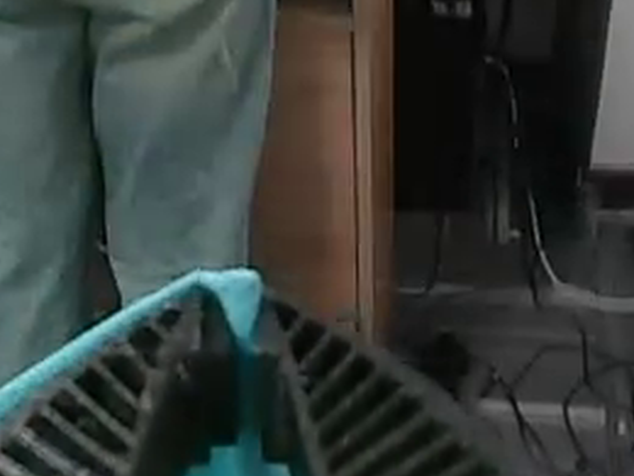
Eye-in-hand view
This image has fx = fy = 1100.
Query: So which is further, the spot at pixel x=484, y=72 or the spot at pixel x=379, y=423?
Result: the spot at pixel x=484, y=72
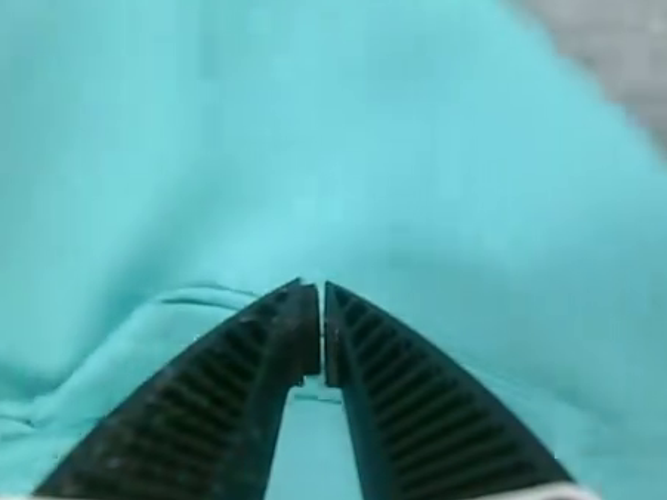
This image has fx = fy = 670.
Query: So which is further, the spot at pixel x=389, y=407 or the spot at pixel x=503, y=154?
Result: the spot at pixel x=503, y=154
